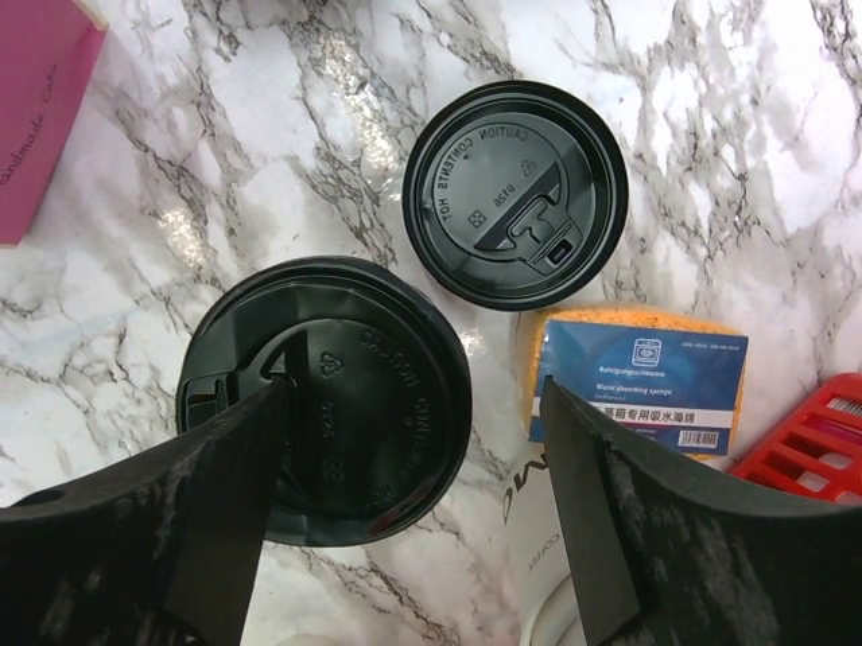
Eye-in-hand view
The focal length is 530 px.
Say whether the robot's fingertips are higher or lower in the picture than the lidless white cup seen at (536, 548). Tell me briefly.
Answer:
In the picture, the robot's fingertips appear higher than the lidless white cup seen at (536, 548).
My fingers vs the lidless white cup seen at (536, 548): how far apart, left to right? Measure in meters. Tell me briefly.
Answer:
Roughly 0.047 m right.
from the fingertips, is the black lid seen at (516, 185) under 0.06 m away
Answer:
No.
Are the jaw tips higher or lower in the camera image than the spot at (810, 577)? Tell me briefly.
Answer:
In the camera image, the jaw tips appear higher than the spot at (810, 577).
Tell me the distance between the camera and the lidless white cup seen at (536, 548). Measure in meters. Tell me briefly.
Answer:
0.210 m or so.
